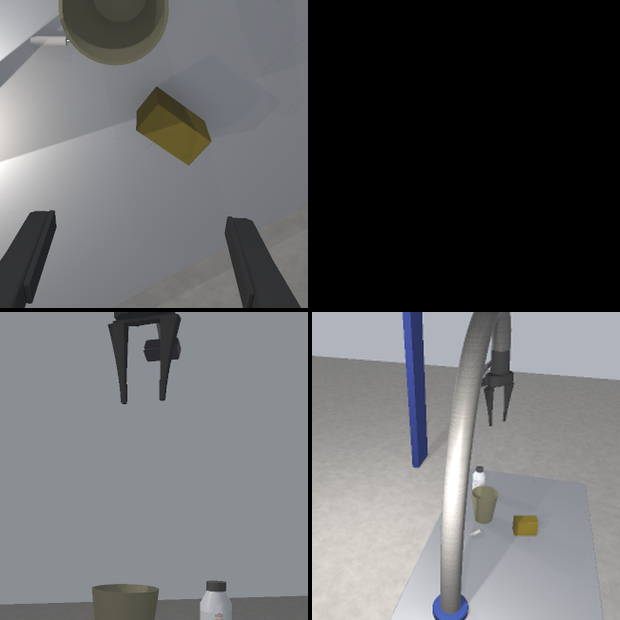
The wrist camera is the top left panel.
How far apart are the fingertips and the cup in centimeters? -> 33.3cm
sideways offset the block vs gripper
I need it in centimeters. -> right: 2.9cm
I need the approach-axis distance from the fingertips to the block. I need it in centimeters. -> 30.1cm
